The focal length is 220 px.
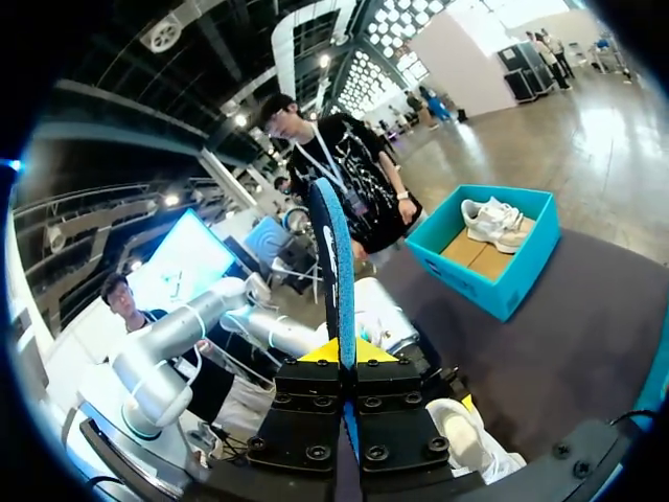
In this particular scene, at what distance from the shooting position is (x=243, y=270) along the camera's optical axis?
4.63 metres

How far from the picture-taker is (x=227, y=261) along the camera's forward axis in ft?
5.67

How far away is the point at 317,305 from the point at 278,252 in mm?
881

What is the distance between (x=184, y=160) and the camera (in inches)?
180.30

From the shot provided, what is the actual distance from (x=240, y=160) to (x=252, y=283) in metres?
4.73

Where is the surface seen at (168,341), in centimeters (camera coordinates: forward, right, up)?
(34.2, -40.5, -18.9)

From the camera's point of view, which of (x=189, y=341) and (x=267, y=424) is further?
(x=189, y=341)

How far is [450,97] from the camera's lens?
14.197 ft

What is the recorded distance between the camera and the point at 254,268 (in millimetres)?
4797

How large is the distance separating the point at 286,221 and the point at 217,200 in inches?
177.46

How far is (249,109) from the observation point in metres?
4.96

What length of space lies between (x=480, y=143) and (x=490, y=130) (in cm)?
63.2

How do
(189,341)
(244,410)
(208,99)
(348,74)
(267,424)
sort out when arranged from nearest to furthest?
(267,424), (189,341), (244,410), (208,99), (348,74)

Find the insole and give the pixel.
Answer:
[332, 263]

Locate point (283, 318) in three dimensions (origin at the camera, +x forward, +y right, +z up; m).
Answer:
(0.580, -0.183, -0.172)

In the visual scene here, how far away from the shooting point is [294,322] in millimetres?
567

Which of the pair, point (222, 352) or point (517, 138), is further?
point (517, 138)

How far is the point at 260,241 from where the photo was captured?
9.786 feet
